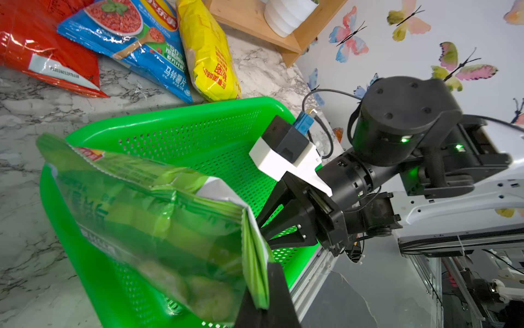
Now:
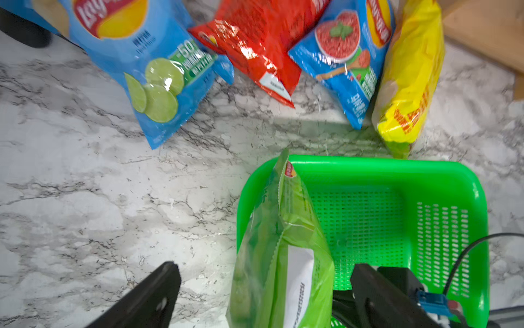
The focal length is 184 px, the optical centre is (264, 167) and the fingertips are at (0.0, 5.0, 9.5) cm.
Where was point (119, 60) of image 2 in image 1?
out of view
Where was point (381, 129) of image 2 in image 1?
[202, 88]
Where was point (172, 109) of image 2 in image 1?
out of view
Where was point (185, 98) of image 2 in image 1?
out of view
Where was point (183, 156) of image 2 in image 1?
out of view
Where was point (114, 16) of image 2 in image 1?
out of view
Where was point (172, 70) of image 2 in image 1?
out of view
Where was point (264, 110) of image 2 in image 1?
[68, 110]
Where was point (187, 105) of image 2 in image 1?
out of view
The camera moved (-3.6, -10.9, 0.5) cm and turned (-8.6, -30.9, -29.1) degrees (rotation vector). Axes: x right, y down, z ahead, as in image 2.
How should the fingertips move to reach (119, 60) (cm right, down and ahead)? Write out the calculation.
In image 1: out of view, so can't triangulate
Depth ≈ 20.1 cm
Right of the camera ≈ -15.9 cm
Down from the camera ≈ -11.0 cm
From the fingertips = (right, down, depth) - fingertips = (-15.9, -11.0, 20.1) - (0.0, 5.0, 9.5) = (-15.9, -16.0, 10.6) cm
Between the fingers? no
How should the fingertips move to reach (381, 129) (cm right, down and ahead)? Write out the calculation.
In image 1: (202, 88)
Lens distortion: small
With the camera's turn undone = (202, 88) rotated by (8.6, 30.9, 29.1) degrees = (359, 54)
Parallax in y = 54 - 129 = -75 px
Pixels from centre = 54 - 167 = -113 px
Depth = (focal length * move down - pixels from centre * move ahead) / parallax = (184 * (-10.9) - (-113) * 0.5) / (-75) = (-2005.6 - (-56.5)) / (-75) = -1949.1 / (-75) = 26.0 cm
Right of the camera ≈ 16.5 cm
Down from the camera ≈ -4.9 cm
From the fingertips = (right, down, depth) - fingertips = (16.5, -4.9, 26.0) - (0.0, 5.0, 9.5) = (16.5, -9.9, 16.5) cm
Between the fingers? no
